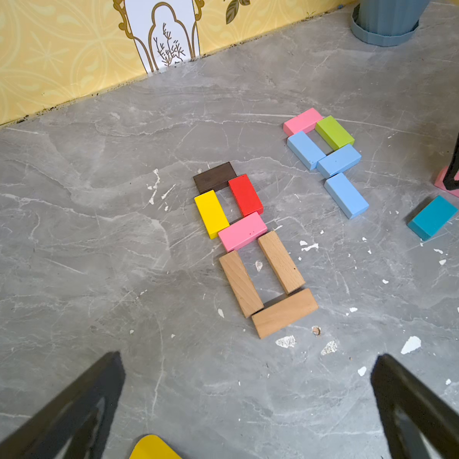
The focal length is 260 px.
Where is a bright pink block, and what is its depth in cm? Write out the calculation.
Position in the image: (303, 121)
Endpoints: (286, 133), (319, 114)
Size in the image = sqrt((319 - 286)^2 + (133 - 114)^2) = 38 px
True size ≈ 6.4 cm
Distance from the camera = focal length * true size / size in the image = 260 * 6.4 / 38 = 43.8 cm
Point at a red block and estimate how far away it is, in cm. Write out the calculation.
Position in the image: (246, 198)
Endpoints: (237, 177), (253, 212)
Size in the image = sqrt((253 - 237)^2 + (212 - 177)^2) = 38 px
True size ≈ 5.6 cm
Distance from the camera = focal length * true size / size in the image = 260 * 5.6 / 38 = 38.3 cm
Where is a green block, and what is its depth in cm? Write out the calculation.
Position in the image: (328, 128)
Endpoints: (321, 120), (344, 145)
Size in the image = sqrt((344 - 321)^2 + (145 - 120)^2) = 34 px
True size ≈ 5.5 cm
Distance from the camera = focal length * true size / size in the image = 260 * 5.5 / 34 = 42.1 cm
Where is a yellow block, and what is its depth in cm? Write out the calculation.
Position in the image: (208, 204)
Endpoints: (203, 193), (219, 230)
Size in the image = sqrt((219 - 203)^2 + (230 - 193)^2) = 40 px
True size ≈ 5.7 cm
Distance from the camera = focal length * true size / size in the image = 260 * 5.7 / 40 = 37.0 cm
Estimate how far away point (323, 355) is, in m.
0.282
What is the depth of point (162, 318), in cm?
30.7
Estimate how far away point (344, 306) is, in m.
0.304
